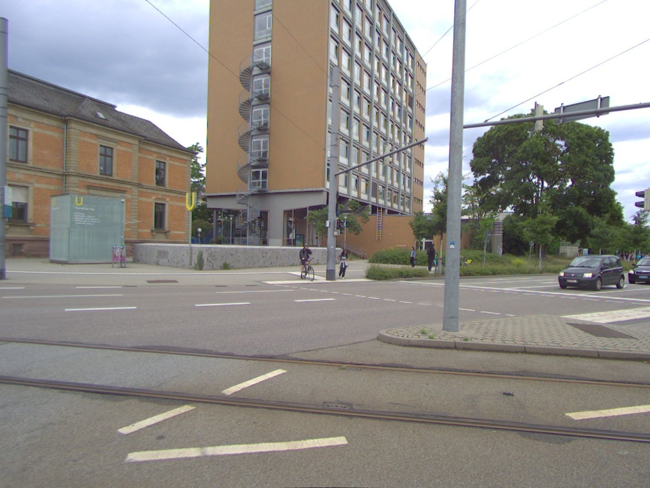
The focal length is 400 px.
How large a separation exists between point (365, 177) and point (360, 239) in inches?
534

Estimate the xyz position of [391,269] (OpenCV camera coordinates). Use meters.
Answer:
(3.86, 1.43, 23.08)

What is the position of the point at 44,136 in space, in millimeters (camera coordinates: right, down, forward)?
(-21740, -7992, 31436)

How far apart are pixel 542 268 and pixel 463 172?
12404mm

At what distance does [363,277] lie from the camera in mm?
21592

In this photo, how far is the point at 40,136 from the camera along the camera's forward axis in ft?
103

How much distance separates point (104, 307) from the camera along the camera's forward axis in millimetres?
9091

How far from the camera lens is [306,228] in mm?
50897

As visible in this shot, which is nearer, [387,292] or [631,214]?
[387,292]

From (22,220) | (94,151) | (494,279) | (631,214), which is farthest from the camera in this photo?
(631,214)

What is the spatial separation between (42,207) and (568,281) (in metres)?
35.8

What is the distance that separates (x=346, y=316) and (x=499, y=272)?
21.8 meters

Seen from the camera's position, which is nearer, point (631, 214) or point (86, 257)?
point (86, 257)

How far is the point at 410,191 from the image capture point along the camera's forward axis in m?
76.0

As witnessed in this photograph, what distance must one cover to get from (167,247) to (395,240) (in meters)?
27.2

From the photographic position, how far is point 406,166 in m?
74.5

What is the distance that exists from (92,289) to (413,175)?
234 ft

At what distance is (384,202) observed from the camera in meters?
63.6

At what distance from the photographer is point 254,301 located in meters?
11.3

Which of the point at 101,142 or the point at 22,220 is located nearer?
the point at 22,220

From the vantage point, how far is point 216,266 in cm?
2370

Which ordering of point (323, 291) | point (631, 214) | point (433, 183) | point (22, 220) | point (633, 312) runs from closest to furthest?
point (633, 312), point (323, 291), point (433, 183), point (22, 220), point (631, 214)

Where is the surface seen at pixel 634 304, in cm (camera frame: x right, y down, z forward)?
(889, 166, 1133)
